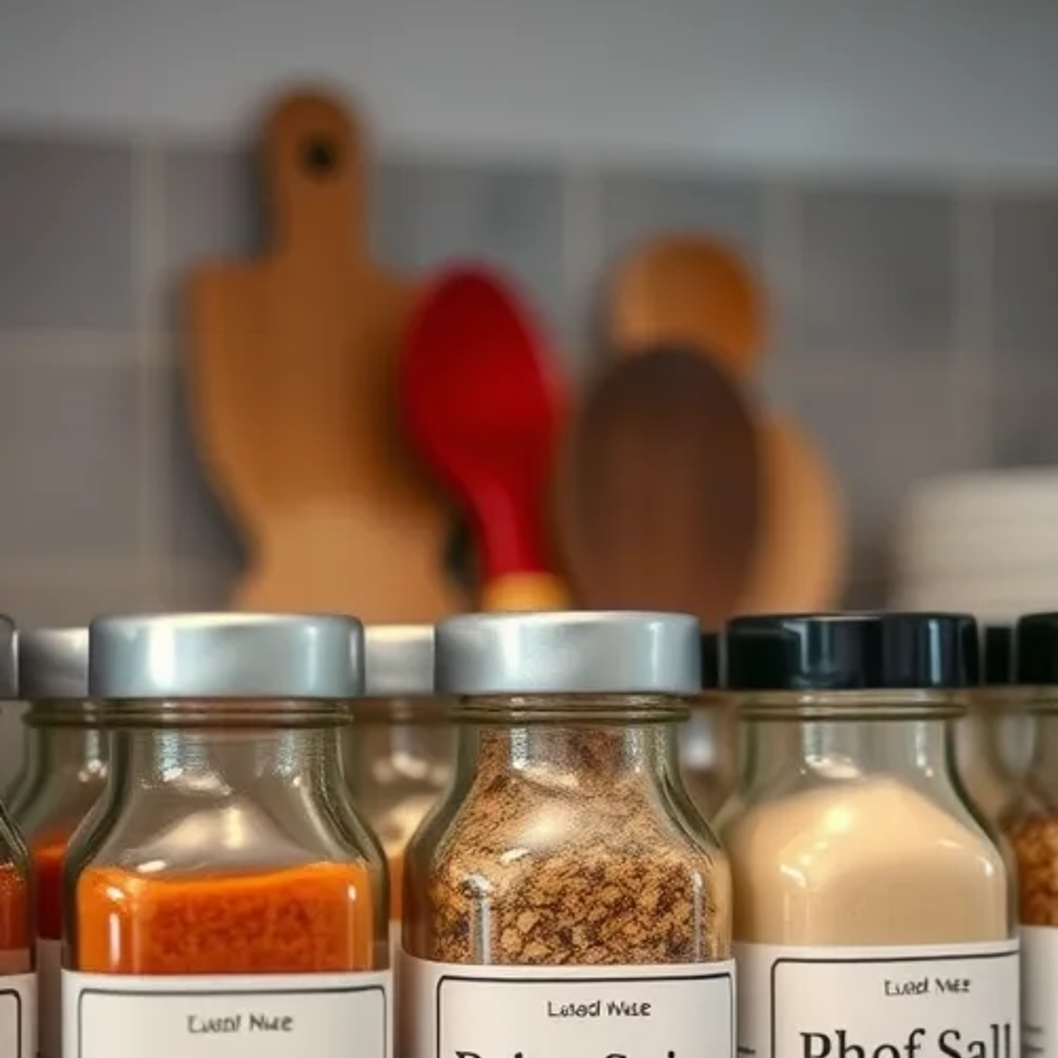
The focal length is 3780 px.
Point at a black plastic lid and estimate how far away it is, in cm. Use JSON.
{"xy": [849, 653], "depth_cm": 54.7}
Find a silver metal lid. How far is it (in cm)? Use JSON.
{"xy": [229, 657], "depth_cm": 51.9}
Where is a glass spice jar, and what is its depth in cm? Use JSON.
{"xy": [227, 1044], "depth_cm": 52.1}
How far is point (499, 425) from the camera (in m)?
0.78
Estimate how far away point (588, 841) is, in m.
0.53
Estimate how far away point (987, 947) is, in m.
0.56
